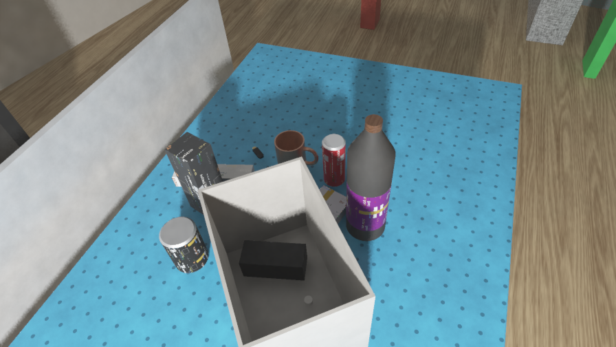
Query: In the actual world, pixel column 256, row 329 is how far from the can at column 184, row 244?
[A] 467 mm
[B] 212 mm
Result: [B] 212 mm
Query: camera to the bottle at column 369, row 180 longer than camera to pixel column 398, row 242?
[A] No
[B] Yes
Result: [A] No
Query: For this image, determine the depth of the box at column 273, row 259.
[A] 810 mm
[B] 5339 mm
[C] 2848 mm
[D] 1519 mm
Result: [A] 810 mm
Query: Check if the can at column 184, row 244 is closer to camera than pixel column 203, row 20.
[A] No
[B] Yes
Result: [B] Yes
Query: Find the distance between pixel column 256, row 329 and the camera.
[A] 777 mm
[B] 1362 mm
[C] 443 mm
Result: [A] 777 mm
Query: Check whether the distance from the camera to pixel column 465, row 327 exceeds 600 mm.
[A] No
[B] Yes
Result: [B] Yes
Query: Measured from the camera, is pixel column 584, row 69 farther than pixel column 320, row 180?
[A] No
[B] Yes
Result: [B] Yes
